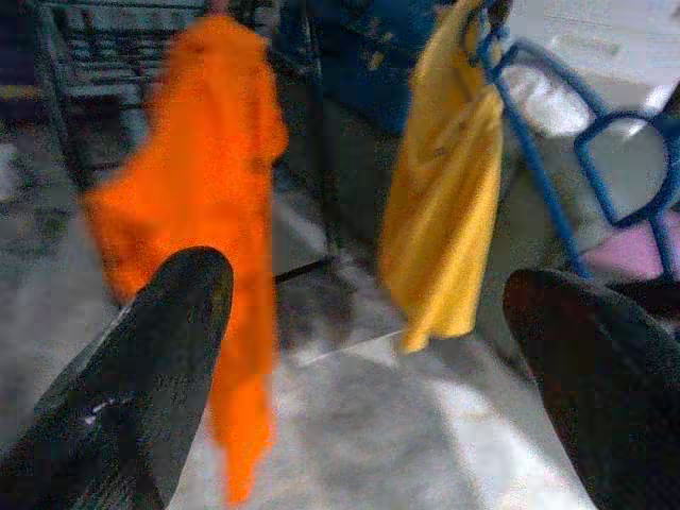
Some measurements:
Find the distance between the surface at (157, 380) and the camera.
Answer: Close to 6.3 cm.
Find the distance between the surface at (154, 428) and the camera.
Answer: Around 6.4 cm.
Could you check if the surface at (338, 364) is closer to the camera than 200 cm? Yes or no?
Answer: Yes.
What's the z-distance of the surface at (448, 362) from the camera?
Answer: That's 101.6 cm.
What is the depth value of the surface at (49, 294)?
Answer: 95.0 cm from the camera.
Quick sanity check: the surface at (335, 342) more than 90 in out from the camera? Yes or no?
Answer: No.
